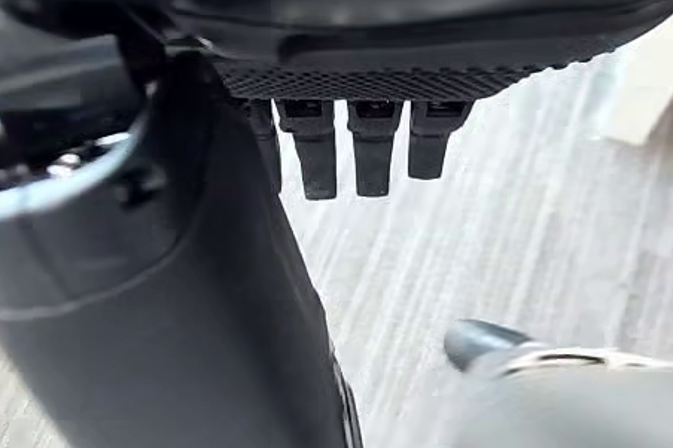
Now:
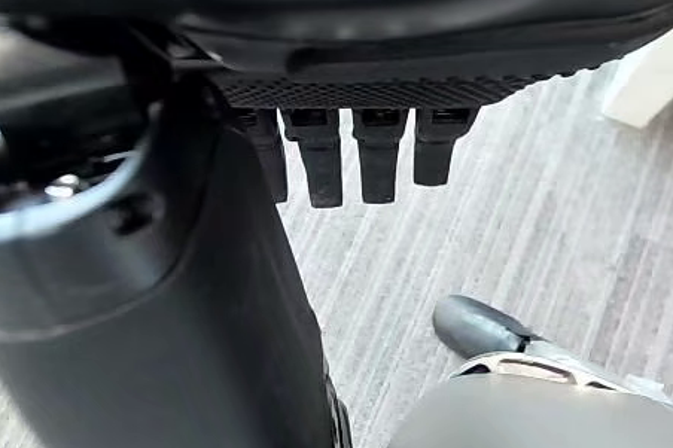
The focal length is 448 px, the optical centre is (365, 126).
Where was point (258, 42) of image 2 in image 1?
on the gripper
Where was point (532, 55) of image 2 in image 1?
on the gripper
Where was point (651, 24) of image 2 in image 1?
on the gripper
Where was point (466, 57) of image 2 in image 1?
on the gripper
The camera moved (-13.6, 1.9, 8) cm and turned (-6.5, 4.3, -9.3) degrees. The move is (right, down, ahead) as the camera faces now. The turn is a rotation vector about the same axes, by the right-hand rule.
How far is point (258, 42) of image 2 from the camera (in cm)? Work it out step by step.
In image 1: it moves with the camera, so can't triangulate
Depth by eye ≈ 6.3 cm
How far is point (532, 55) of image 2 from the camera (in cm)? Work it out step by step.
In image 1: it moves with the camera, so can't triangulate
Depth by eye ≈ 7.2 cm
